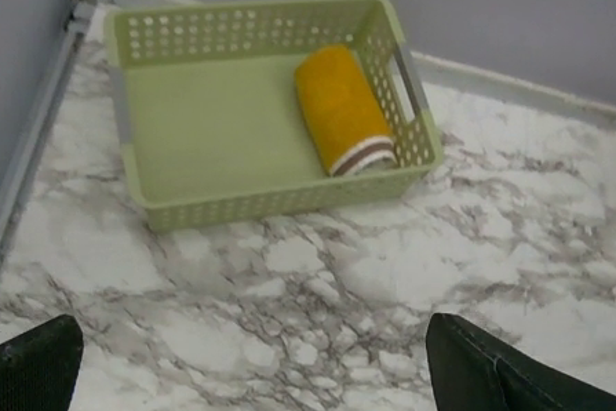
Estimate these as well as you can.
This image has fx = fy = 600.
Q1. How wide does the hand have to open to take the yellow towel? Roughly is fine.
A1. I'd estimate 72mm.

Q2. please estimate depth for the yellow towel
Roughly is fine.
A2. Looks like 594mm.

